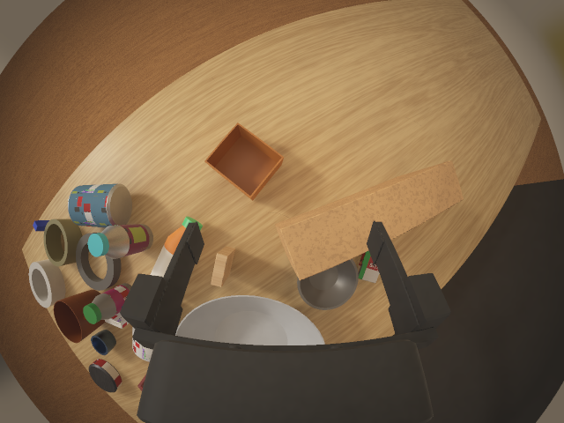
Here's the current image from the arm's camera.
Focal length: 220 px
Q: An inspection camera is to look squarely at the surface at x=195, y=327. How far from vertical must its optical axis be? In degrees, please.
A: roughly 53 degrees
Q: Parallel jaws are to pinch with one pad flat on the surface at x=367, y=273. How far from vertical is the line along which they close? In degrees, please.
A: roughly 0 degrees
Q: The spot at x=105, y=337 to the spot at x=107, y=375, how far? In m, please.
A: roughly 0.109 metres
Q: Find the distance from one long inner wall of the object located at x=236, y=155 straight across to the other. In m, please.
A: roughly 0.070 metres
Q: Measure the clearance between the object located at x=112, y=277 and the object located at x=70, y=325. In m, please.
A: roughly 0.014 metres
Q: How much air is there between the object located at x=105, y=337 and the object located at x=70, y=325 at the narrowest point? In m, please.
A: roughly 0.013 metres
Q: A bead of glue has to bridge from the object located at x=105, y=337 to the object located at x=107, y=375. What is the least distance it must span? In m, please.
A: roughly 0.052 metres
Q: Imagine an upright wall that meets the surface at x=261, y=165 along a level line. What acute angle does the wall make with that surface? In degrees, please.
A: roughly 90 degrees
